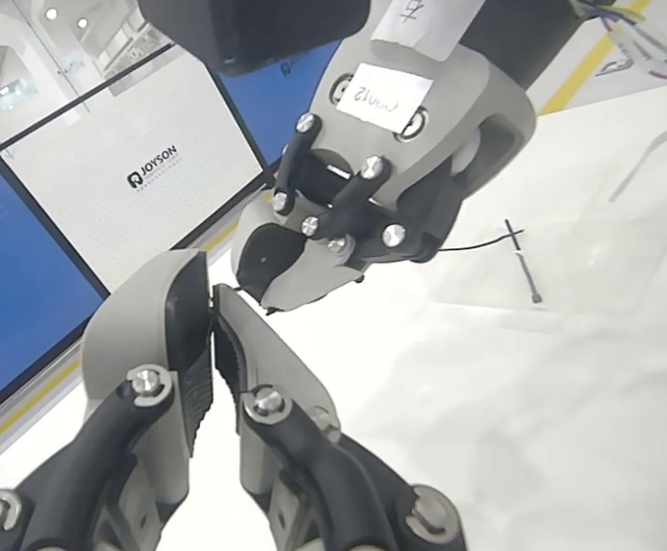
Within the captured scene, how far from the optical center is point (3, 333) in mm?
2168

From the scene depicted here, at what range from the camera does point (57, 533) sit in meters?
0.057

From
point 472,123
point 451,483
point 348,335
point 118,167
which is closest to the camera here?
point 472,123

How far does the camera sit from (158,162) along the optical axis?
2531 millimetres

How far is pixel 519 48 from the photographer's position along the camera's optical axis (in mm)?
173

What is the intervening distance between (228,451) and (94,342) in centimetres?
24.6

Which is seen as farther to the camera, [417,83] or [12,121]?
[12,121]

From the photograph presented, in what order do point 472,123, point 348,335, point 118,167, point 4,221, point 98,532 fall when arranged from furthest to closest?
point 118,167 → point 4,221 → point 348,335 → point 472,123 → point 98,532

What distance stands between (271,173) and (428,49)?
2976mm

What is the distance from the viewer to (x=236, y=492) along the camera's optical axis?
280 millimetres

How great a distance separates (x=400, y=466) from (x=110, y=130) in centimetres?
262.4

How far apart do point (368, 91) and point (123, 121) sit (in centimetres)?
263.0

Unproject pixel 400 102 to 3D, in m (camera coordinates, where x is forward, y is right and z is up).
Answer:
(0.175, 0.022, 0.063)

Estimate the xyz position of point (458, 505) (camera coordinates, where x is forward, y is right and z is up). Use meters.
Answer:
(0.231, 0.056, -0.110)

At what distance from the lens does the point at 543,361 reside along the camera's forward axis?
28.0 cm

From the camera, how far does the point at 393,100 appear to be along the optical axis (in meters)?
0.177

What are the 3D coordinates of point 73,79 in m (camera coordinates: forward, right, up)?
(4.163, -2.707, 2.095)

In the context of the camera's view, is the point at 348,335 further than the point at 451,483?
Yes

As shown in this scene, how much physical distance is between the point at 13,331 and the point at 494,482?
277.0cm

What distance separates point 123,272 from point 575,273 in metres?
2.633

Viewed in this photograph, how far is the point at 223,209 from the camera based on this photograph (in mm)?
2890

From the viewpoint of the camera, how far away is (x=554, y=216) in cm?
38.3

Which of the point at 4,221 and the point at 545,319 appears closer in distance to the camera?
the point at 545,319
